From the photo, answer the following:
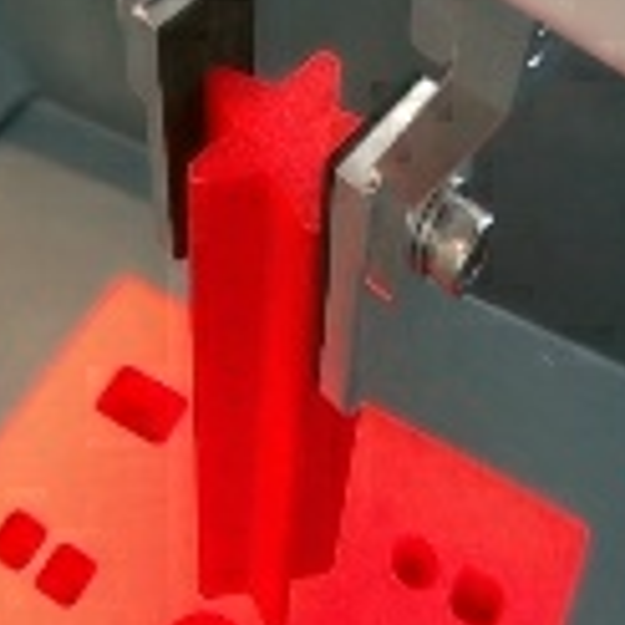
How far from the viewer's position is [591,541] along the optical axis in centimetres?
37.2

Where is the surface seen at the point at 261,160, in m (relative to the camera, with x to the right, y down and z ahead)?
(-0.009, -0.019, 0.136)

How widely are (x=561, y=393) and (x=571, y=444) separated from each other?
25mm

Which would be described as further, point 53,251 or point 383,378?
point 53,251

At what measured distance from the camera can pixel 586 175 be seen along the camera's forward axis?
40.0cm

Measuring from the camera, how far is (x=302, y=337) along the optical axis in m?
0.141

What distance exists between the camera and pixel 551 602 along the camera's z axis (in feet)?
0.974

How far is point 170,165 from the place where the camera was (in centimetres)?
14.5

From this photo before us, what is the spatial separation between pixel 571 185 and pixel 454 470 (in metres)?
0.138

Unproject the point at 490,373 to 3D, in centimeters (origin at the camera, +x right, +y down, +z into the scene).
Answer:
(9.3, 2.5, 42.7)

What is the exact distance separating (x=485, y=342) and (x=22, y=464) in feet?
0.811

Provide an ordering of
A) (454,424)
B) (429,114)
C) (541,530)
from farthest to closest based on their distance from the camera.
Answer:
(454,424), (541,530), (429,114)

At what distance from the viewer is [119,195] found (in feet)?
1.627

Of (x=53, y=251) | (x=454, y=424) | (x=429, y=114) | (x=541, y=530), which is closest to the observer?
(x=429, y=114)

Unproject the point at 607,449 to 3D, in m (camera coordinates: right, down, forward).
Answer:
(0.145, 0.052, 0.403)

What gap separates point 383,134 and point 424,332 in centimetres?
32.3

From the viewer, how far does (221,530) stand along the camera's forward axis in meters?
0.172

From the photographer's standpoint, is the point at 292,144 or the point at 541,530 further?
the point at 541,530

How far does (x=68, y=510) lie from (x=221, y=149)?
7.94 inches

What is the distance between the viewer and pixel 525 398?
0.419 m

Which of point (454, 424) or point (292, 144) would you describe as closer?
point (292, 144)

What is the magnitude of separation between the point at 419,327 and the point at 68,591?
0.223 m

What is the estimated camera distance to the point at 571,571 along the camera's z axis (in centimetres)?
30.5
